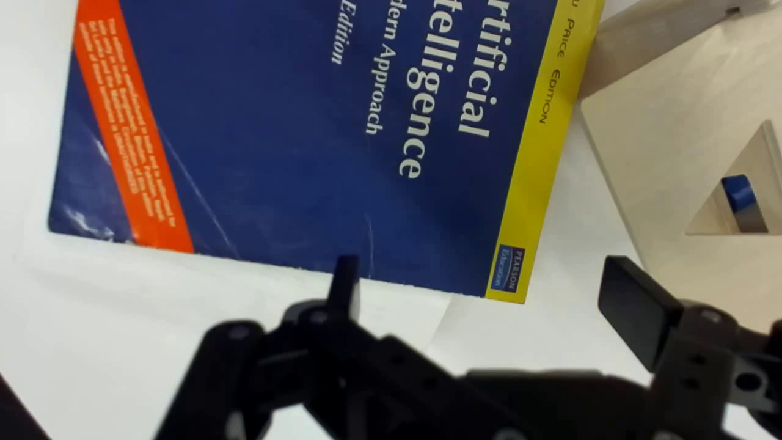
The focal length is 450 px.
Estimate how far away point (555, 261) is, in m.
0.27
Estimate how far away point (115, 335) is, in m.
0.25
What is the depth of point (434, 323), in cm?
26.0
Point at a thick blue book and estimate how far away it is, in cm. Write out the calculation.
Position in the image: (297, 132)
Endpoints: (69, 78), (560, 151)
Apparent span = sqrt((560 - 69)^2 + (151 - 78)^2) = 496 px
Real span ≈ 24.1 cm
Distance = focal length * real span / apparent span = 450 * 24.1 / 496 = 21.9 cm
